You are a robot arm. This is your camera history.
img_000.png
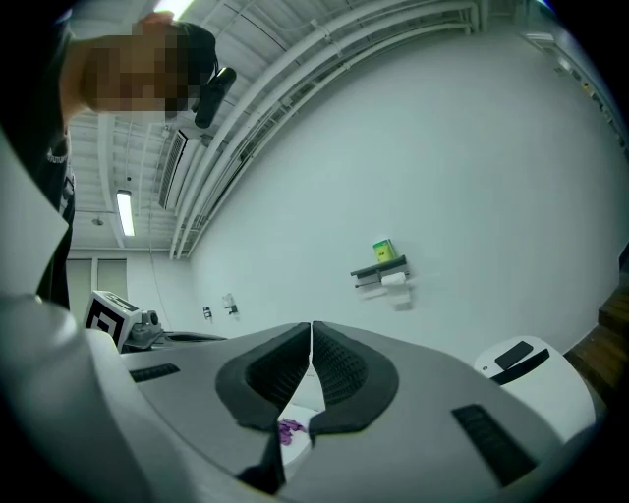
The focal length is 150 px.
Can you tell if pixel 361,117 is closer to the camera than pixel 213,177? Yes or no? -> yes
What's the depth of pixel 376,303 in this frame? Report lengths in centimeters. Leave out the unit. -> 78.1
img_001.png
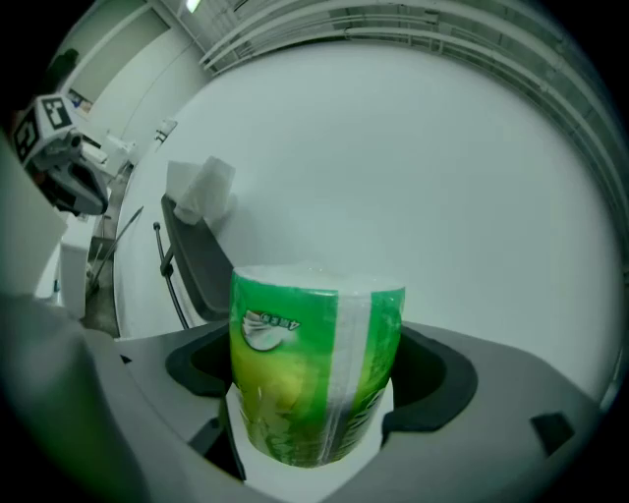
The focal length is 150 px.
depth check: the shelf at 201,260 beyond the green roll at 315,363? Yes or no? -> yes
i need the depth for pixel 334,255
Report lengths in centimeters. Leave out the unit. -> 19.4
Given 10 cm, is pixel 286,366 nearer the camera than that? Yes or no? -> yes
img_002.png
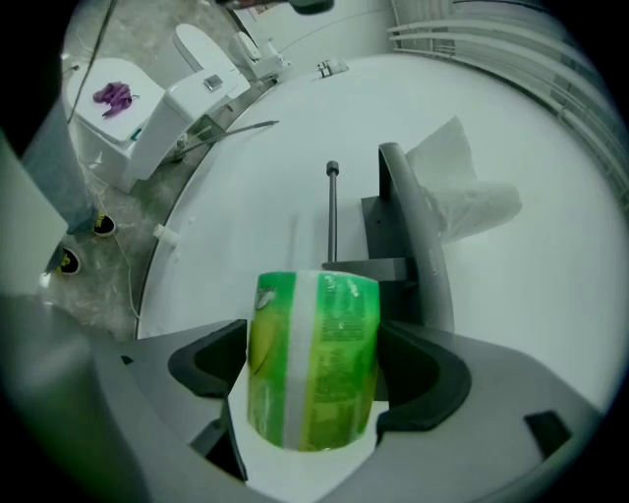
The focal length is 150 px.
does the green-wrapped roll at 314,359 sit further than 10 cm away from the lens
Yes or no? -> no
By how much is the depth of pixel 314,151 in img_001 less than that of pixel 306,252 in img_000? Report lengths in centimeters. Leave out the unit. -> 82.0
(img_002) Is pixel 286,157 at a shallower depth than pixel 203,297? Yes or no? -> no
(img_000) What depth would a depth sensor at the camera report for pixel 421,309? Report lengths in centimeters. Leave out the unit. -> 64.1
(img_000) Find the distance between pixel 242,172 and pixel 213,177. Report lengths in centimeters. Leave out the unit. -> 34.3
